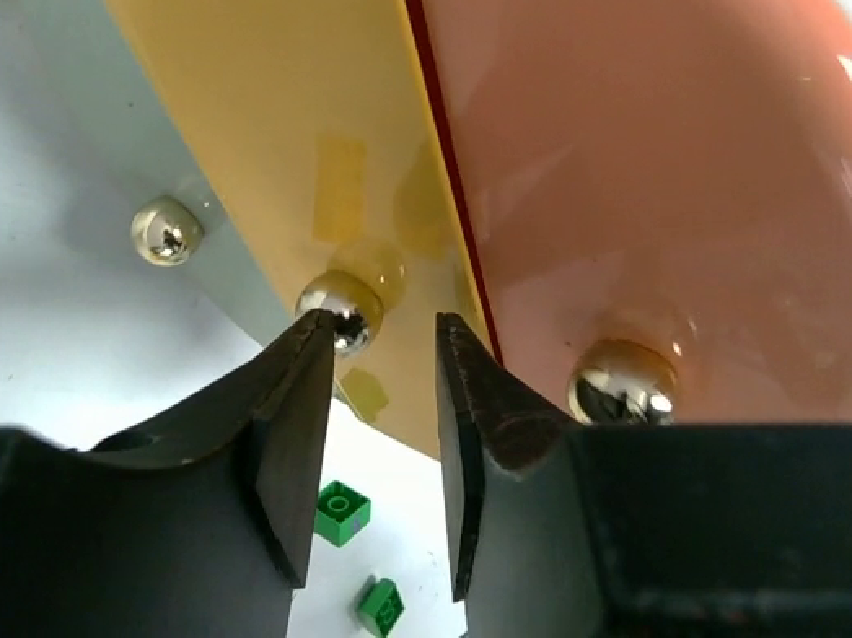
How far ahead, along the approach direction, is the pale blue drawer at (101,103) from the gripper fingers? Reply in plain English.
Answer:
The gripper's remaining advance to be level with the pale blue drawer at (101,103) is 6.7 centimeters.
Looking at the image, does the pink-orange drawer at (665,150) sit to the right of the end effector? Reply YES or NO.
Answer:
YES
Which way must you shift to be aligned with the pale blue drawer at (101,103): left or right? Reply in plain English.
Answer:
To bring the tool in line with the pale blue drawer at (101,103), nudge it left.
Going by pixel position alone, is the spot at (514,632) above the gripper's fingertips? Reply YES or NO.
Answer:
NO.
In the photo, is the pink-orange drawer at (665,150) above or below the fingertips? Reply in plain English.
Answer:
In the photo, the pink-orange drawer at (665,150) is above the fingertips.
